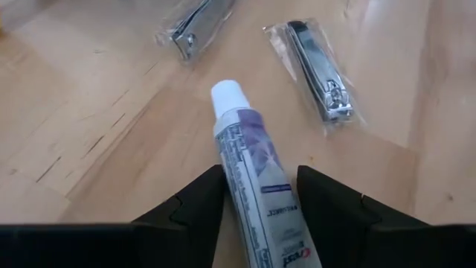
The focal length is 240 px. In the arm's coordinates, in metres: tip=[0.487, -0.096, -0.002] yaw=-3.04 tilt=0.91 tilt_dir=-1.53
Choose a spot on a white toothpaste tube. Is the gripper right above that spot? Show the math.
White toothpaste tube: at (249, 155)
Where the gripper would land: (262, 178)
Error right in the image: about -0.007 m
Error up in the image: about 0.002 m
Image right, in the arm's axes = (cos(yaw), sin(yaw)) = (cos(-3.04), sin(-3.04)) = (-0.995, -0.101)
Image up, in the arm's axes = (-sin(yaw), cos(yaw)) = (0.101, -0.995)
Move = error right * image right + error up * image up = -0.007 * (-0.995, -0.101) + 0.002 * (0.101, -0.995) = (0.007, -0.001) m
New position = tip + move = (0.487, -0.096) + (0.007, -0.001) = (0.494, -0.097) m
Distance to move = sqrt(0.007^2 + (-0.001)^2) = 0.007 m
Lined up (within 0.02 m)? 0.007 < 0.02, so yes
